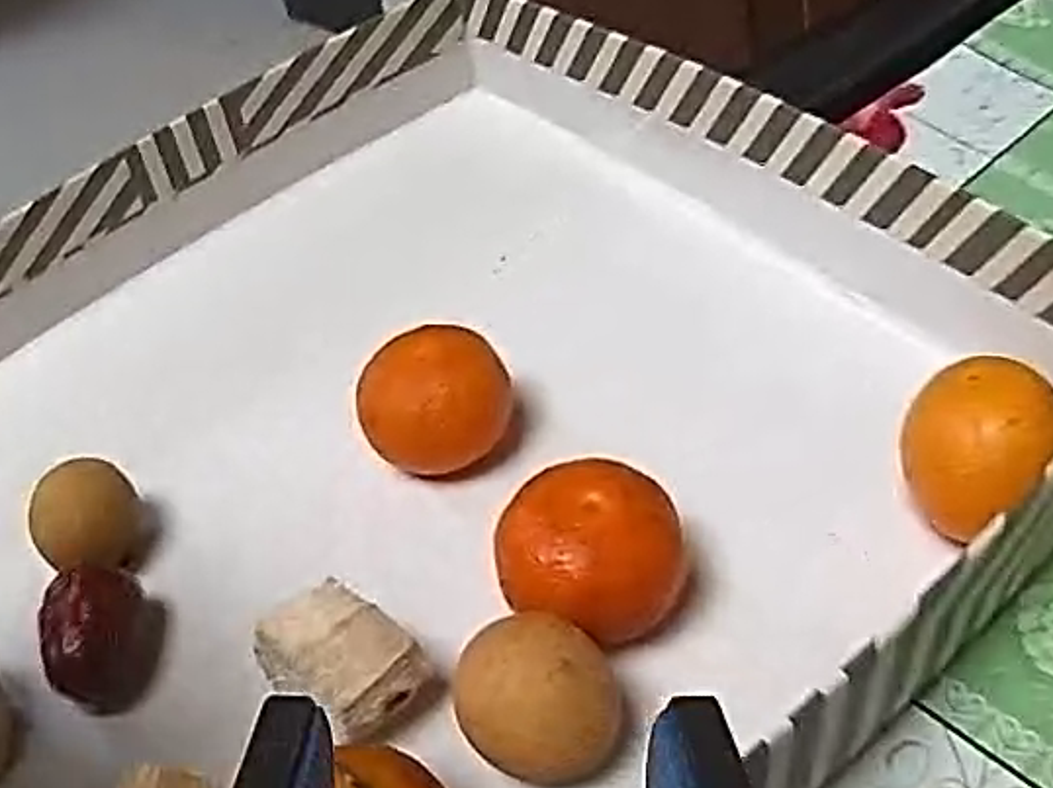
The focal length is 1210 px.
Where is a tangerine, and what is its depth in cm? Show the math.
Pixel: (584, 546)
Endpoints: (502, 512), (685, 582)
Size in the image = sqrt((685 - 502)^2 + (582 - 512)^2) = 196 px
True size: about 3.3 cm
Distance from the camera = focal length * true size / size in the image = 1210 * 3.3 / 196 = 20.4 cm
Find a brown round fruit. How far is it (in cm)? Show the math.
Pixel: (531, 687)
Endpoints: (497, 622), (576, 779)
Size in the image = sqrt((576 - 497)^2 + (779 - 622)^2) = 176 px
True size: about 2.8 cm
Distance from the camera = focal length * true size / size in the image = 1210 * 2.8 / 176 = 19.2 cm
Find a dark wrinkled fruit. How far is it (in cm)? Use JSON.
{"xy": [94, 609], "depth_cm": 21.8}
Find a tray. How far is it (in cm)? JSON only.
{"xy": [715, 290], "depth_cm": 27.0}
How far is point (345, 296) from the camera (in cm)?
29.4
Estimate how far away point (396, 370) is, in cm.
23.6
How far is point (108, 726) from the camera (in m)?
0.216
